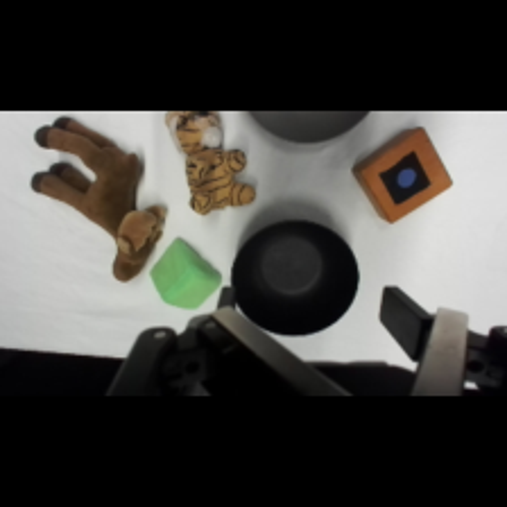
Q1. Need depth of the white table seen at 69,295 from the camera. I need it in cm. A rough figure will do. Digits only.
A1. 48

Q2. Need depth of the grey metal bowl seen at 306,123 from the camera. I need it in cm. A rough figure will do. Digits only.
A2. 36

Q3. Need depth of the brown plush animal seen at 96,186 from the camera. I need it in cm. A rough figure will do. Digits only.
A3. 36

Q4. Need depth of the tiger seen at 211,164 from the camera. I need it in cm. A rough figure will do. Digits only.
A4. 35

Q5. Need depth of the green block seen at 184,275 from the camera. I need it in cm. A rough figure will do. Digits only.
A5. 41

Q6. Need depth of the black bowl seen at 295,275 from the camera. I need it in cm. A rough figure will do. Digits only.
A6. 44

